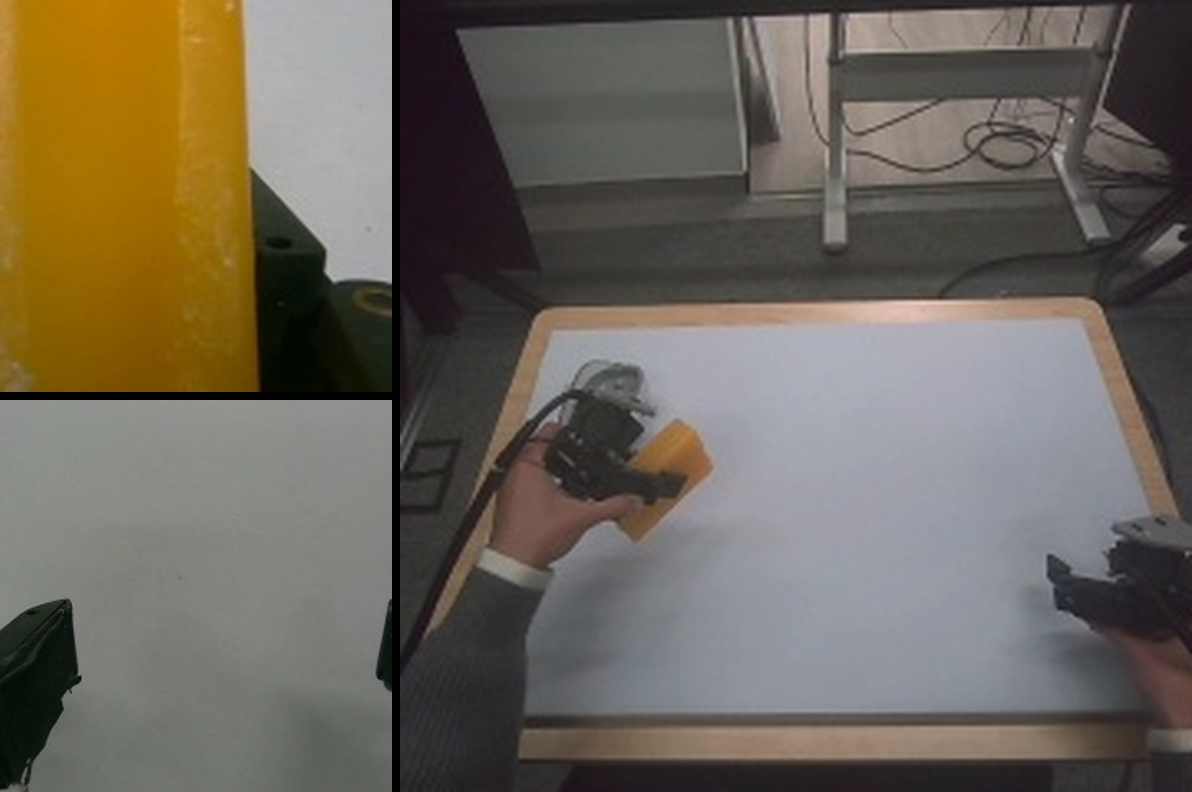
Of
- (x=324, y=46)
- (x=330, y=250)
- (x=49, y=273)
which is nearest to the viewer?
(x=49, y=273)

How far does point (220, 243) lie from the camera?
0.247 ft

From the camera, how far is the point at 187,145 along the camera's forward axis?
0.076 meters

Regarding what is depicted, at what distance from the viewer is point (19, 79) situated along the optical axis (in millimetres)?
73

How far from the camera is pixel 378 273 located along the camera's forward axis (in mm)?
235

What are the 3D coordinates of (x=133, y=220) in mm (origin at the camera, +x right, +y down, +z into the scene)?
(-7, 3, 73)

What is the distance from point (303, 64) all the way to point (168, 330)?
7.61 inches

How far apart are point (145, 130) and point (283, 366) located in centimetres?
3.7

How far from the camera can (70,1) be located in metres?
0.075

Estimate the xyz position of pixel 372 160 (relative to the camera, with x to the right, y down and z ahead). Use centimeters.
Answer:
(5.9, -1.2, 24.7)

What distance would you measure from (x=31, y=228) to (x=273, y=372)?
39 millimetres

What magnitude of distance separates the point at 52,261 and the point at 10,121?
17 mm

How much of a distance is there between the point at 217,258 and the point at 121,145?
0.65 inches

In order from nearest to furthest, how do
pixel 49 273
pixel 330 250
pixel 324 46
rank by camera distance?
pixel 49 273
pixel 330 250
pixel 324 46

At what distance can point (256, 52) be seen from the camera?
246mm

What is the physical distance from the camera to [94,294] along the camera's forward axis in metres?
0.071

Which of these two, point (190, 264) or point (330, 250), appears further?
point (330, 250)

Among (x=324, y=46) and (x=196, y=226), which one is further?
(x=324, y=46)

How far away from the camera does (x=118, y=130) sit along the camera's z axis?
0.243ft

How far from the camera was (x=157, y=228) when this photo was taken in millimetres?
73

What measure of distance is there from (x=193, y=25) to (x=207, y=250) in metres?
0.026

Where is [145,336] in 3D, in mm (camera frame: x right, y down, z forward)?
(-6, 15, 71)
